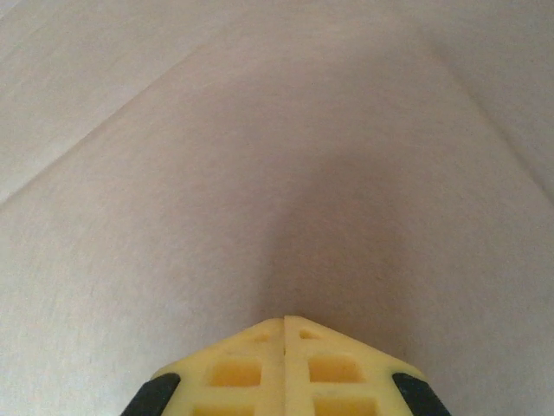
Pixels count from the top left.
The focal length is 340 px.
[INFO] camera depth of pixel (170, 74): 4 inches
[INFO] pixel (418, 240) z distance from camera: 4 inches
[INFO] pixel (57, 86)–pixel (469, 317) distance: 6 inches
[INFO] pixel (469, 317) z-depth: 4 inches
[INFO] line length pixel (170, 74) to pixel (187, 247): 2 inches
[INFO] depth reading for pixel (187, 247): 4 inches
